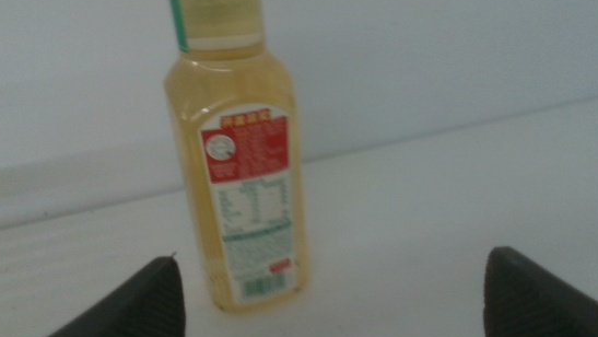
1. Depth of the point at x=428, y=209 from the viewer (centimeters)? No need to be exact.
~37 centimeters.
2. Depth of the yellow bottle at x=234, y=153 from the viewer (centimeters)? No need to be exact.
~23 centimeters.
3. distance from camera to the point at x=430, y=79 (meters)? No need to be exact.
~0.44 meters.
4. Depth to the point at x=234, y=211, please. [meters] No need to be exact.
~0.25 meters.
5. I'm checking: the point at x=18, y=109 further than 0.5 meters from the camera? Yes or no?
No.
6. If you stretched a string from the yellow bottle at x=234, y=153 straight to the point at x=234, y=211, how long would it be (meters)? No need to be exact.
~0.03 meters.
